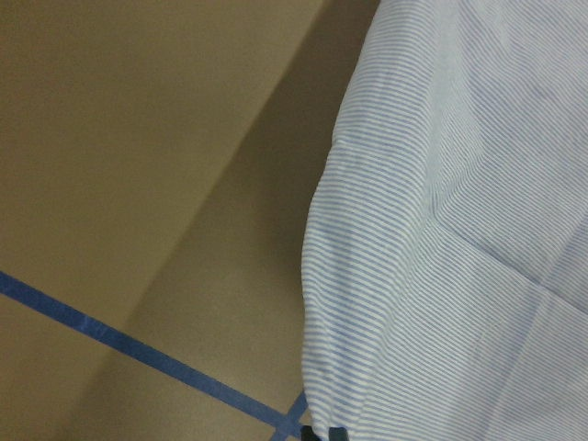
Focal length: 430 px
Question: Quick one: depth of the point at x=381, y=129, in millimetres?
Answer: About 211 millimetres

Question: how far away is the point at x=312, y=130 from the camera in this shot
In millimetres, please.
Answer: About 248 millimetres

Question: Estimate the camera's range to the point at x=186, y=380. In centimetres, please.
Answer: About 24.4 centimetres

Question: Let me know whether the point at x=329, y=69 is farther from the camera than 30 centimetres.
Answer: No

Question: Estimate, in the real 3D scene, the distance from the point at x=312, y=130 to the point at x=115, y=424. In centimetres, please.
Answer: About 19.8 centimetres

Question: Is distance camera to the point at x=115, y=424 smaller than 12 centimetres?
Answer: No

